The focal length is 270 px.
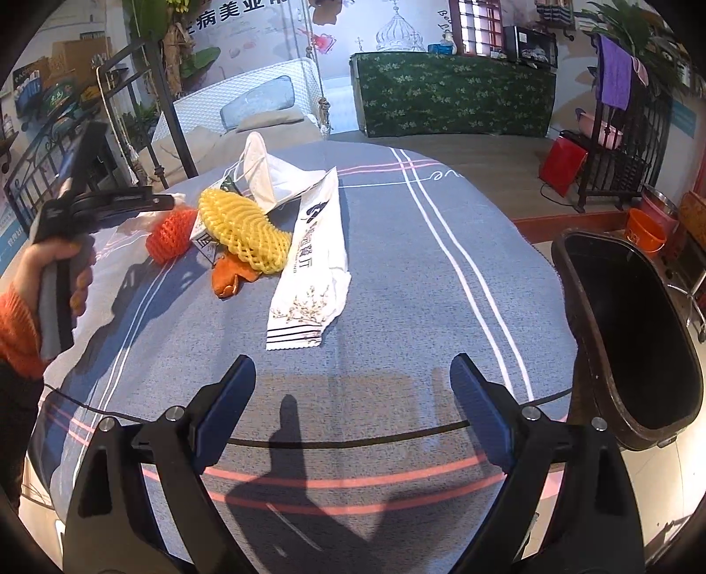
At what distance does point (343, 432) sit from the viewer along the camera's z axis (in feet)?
0.399

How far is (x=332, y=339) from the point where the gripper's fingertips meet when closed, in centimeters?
3.7

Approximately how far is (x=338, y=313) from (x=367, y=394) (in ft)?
0.190

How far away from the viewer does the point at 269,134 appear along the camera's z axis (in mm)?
1169

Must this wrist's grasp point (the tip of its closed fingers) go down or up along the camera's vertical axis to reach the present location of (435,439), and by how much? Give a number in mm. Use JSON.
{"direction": "down", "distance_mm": 37}

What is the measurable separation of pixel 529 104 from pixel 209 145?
2.617 m

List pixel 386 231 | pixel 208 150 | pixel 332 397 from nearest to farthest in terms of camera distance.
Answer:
pixel 332 397, pixel 386 231, pixel 208 150

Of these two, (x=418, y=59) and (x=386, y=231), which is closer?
(x=386, y=231)

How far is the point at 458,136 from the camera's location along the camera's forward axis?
73.58 inches

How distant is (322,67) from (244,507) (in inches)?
104.39

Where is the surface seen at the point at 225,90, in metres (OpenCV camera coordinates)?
(-0.854, -1.284, 1.286)

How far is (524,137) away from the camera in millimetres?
1893

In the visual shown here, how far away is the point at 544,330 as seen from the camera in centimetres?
14.7

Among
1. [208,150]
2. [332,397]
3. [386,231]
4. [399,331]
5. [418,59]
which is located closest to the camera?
[332,397]

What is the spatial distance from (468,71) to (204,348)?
8.074 ft

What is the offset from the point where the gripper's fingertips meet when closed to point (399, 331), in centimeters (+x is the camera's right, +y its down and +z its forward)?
(2.5, -1.0, 3.1)

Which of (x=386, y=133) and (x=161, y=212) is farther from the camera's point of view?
(x=386, y=133)

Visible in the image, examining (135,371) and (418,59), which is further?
(418,59)

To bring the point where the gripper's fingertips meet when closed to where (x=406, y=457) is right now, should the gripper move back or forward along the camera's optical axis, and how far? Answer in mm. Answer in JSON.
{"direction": "back", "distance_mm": 21}

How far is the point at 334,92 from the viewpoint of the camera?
197.9 centimetres

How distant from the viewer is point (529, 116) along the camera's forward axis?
5.788 ft

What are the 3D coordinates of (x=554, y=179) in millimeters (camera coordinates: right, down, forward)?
(1169, -633, 1191)

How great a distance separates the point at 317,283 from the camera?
190mm

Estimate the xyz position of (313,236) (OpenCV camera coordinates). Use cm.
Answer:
(-3.6, -4.2, 22.3)

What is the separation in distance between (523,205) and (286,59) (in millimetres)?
2189

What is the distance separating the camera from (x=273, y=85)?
132.9 centimetres

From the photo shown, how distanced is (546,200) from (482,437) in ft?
5.028
